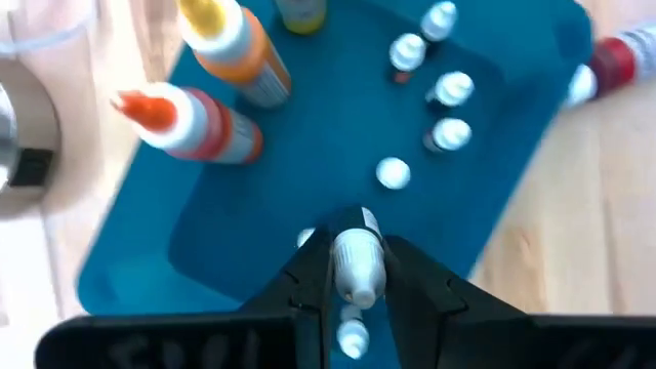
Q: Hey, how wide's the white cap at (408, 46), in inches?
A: 0.8 inches.
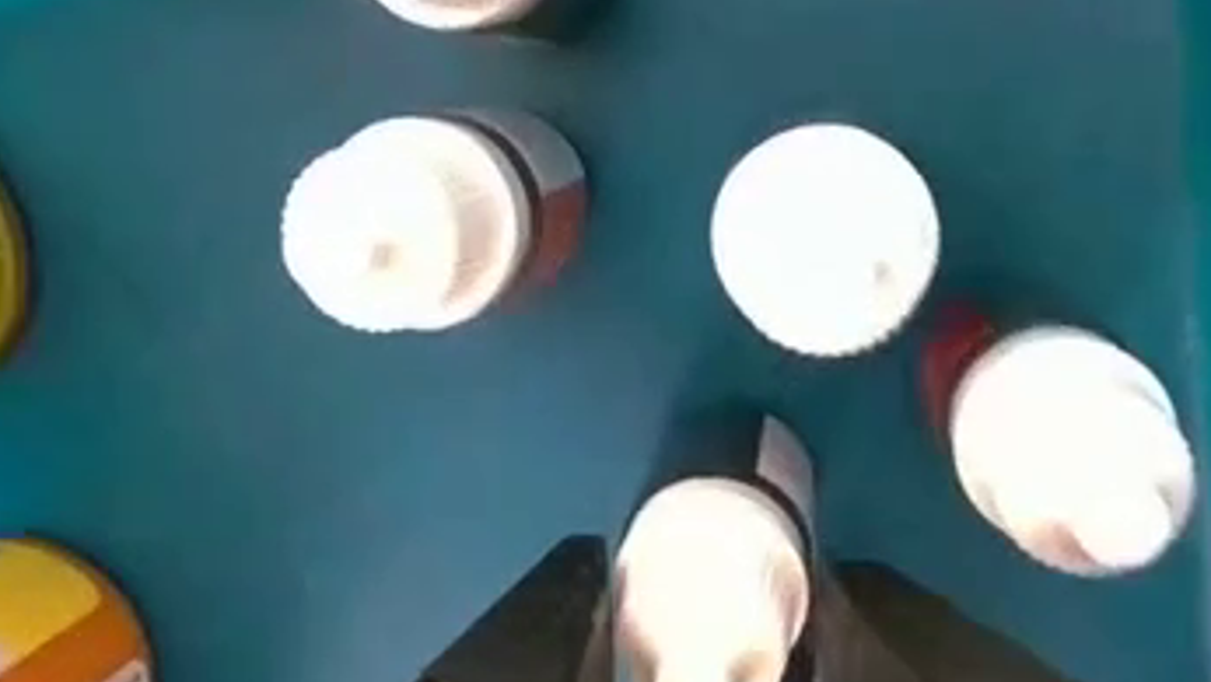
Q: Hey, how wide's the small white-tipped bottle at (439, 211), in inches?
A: 0.7 inches.
